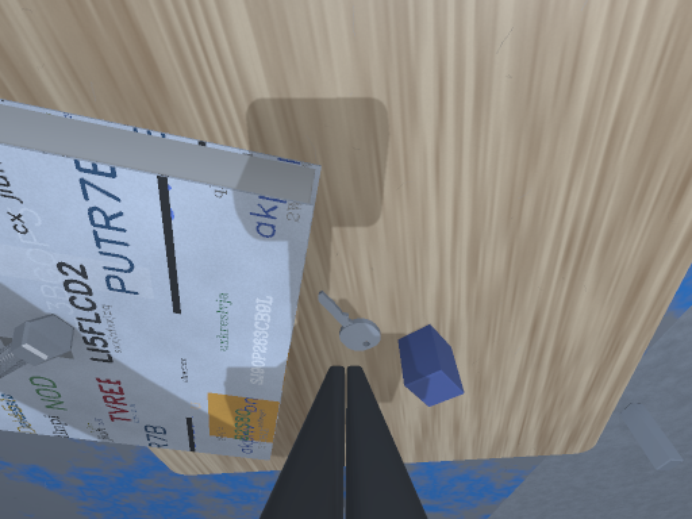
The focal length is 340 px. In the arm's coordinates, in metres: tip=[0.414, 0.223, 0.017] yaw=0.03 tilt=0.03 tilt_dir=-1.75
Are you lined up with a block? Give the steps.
Block: pixel (429, 366)
Spot straight below the gripper: (348, 269)
Error right in the image ≈ 0.038 m
Error up in the image ≈ -0.038 m
Image right, in the arm's axes = (cos(yaw), sin(yaw)) = (cos(0.03), sin(0.03)) = (1.000, 0.030)
Image up, in the arm's axes = (-sin(yaw), cos(yaw)) = (-0.030, 1.000)
Move = error right * image right + error up * image up = 0.038 * (1.000, 0.030) + (-0.038) * (-0.030, 1.000) = (0.039, -0.037) m
Target = tip + move = (0.414, 0.223) + (0.039, -0.037) = (0.453, 0.186) m
Length of the move = sqrt(0.039^2 + (-0.037)^2) = 0.054 m
Lined up (within 0.02 m)? 0.054 >= 0.02, so no
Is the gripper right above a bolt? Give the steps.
Bolt: pixel (37, 343)
Spot straight below the gripper: (348, 269)
Error right in the image ≈ -0.110 m
Error up in the image ≈ 0.001 m
Image right, in the arm's axes = (cos(yaw), sin(yaw)) = (cos(0.03), sin(0.03)) = (1.000, 0.030)
Image up, in the arm's axes = (-sin(yaw), cos(yaw)) = (-0.030, 1.000)
Move = error right * image right + error up * image up = -0.110 * (1.000, 0.030) + 0.001 * (-0.030, 1.000) = (-0.110, -0.002) m
Target = tip + move = (0.414, 0.223) + (-0.110, -0.002) = (0.304, 0.221) m
Length of the move = sqrt((-0.110)^2 + (-0.002)^2) = 0.110 m
Lined up (within 0.02 m)? 0.110 >= 0.02, so no
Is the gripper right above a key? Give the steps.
Key: pixel (352, 329)
Spot straight below the gripper: (348, 269)
Error right in the image ≈ 0.002 m
Error up in the image ≈ -0.036 m
Image right, in the arm's axes = (cos(yaw), sin(yaw)) = (cos(0.03), sin(0.03)) = (1.000, 0.030)
Image up, in the arm's axes = (-sin(yaw), cos(yaw)) = (-0.030, 1.000)
Move = error right * image right + error up * image up = 0.002 * (1.000, 0.030) + (-0.036) * (-0.030, 1.000) = (0.003, -0.036) m
Target = tip + move = (0.414, 0.223) + (0.003, -0.036) = (0.417, 0.187) m
Length of the move = sqrt(0.003^2 + (-0.036)^2) = 0.036 m
Lined up (within 0.02 m)? 0.036 >= 0.02, so no
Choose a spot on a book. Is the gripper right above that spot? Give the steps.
Book: pixel (149, 281)
Spot straight below the gripper: (348, 269)
Error right in the image ≈ -0.069 m
Error up in the image ≈ 0.019 m, after correcting for the viewing angle (in raw pixels, the point is below the landing spot)
Image right, in the arm's axes = (cos(yaw), sin(yaw)) = (cos(0.03), sin(0.03)) = (1.000, 0.030)
Image up, in the arm's axes = (-sin(yaw), cos(yaw)) = (-0.030, 1.000)
Move = error right * image right + error up * image up = -0.069 * (1.000, 0.030) + 0.019 * (-0.030, 1.000) = (-0.070, 0.017) m
Target = tip + move = (0.414, 0.223) + (-0.070, 0.017) = (0.344, 0.240) m
Length of the move = sqrt((-0.070)^2 + 0.017^2) = 0.072 m
Lined up (within 0.02 m)? 0.072 >= 0.02, so no
